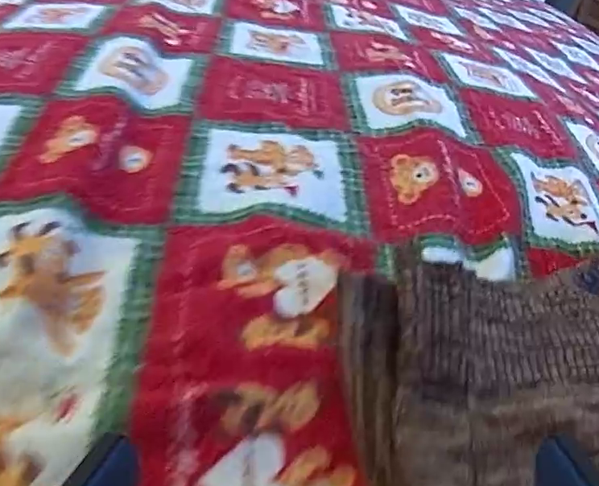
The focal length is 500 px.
> Determine whether the point at (393, 475) is positioned farther from the camera than the point at (440, 147).
no
> Determine whether the point at (196, 232) is positioned farther from the camera than the point at (194, 170).
no
> Determine whether the point at (322, 100) is positioned farther from the camera than the point at (275, 429).
yes
> From the camera's point of view, is the point at (113, 336) more than 20 centimeters away?
no
> dist the point at (194, 170) to the point at (393, 475)? Round it.
18 centimeters
